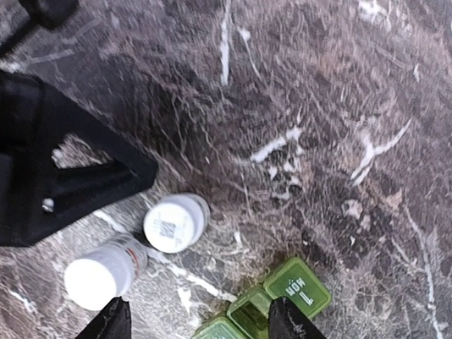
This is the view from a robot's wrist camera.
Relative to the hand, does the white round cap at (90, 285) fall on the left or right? Looks like left.
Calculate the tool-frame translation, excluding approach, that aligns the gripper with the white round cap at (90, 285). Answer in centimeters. Go 5.4cm to the left and 2.3cm down.
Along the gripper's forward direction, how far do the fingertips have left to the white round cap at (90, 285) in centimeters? 2.9cm ahead.
